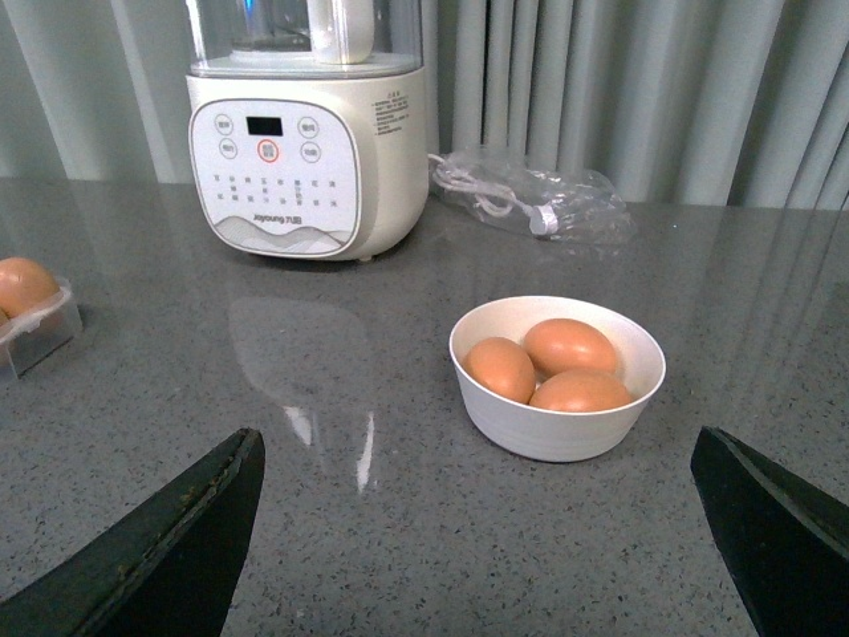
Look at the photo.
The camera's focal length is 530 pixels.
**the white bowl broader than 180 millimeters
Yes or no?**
No.

